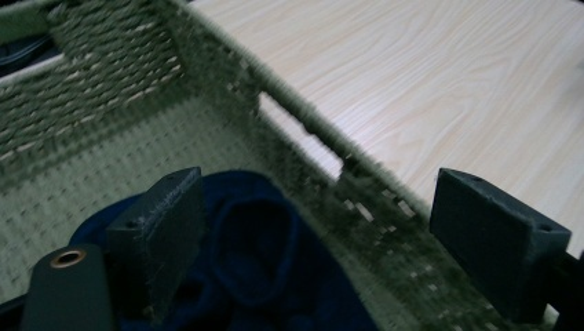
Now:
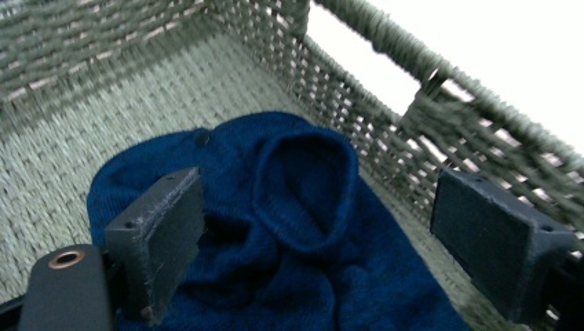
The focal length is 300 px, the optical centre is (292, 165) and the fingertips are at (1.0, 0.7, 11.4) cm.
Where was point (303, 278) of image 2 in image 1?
[252, 328]
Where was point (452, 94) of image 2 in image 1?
[365, 172]
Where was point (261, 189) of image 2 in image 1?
[218, 247]
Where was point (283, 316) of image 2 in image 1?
out of view
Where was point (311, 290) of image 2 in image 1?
out of view
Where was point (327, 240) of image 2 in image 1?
[269, 296]
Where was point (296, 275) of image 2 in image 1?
[246, 326]
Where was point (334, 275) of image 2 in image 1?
[280, 324]
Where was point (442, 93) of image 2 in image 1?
[359, 170]
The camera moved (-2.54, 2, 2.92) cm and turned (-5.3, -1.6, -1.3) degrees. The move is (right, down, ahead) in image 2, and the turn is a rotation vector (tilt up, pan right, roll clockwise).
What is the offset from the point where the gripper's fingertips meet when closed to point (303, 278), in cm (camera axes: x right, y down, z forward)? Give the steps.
Match in image 1: (252, 328)
Lens distortion: small
With the camera's turn undone = (252, 328) rotated by (5.3, 1.6, 1.3) degrees = (259, 292)
Disparity in x = 259 - 303 = -44 px
Pixels from centre = 259 - 292 = -33 px
Depth = (focal length * move right - pixels from centre * move ahead) / disparity = (300 * (-2.54) - (-33) * 2.92) / (-44) = (-762 - (-96.36)) / (-44) = -665.64 / (-44) = 15.1 cm
Right of the camera = (x - centre x) * depth / focal length = (303 - 292) * 15.1 / 300 = 0.6 cm
Down from the camera = (y - centre y) * depth / focal length = (278 - 165) * 15.1 / 300 = 5.7 cm
Offset = (right, down, depth) - fingertips = (0.6, 5.7, 15.1) - (1.0, 0.7, 11.4) = (-0.4, 5.0, 3.7) cm
Is that point where the fingertips would close? no
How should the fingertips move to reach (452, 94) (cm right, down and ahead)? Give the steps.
Match in image 1: (365, 172)
Lens distortion: small
With the camera's turn undone = (365, 172) rotated by (5.3, 1.6, 1.3) degrees = (374, 146)
Disparity in x = 374 - 452 = -78 px
Pixels from centre = 374 - 292 = 82 px
Depth = (focal length * move right - pixels from centre * move ahead) / disparity = (300 * (-2.54) - 82 * 2.92) / (-78) = (-762 - 239.44) / (-78) = -1001.44 / (-78) = 12.8 cm
Right of the camera = (x - centre x) * depth / focal length = (452 - 292) * 12.8 / 300 = 6.8 cm
Down from the camera = (y - centre y) * depth / focal length = (94 - 165) * 12.8 / 300 = -3.0 cm
Offset = (right, down, depth) - fingertips = (6.8, -3.0, 12.8) - (1.0, 0.7, 11.4) = (5.8, -3.7, 1.4) cm
Is that point where the fingertips would close? no
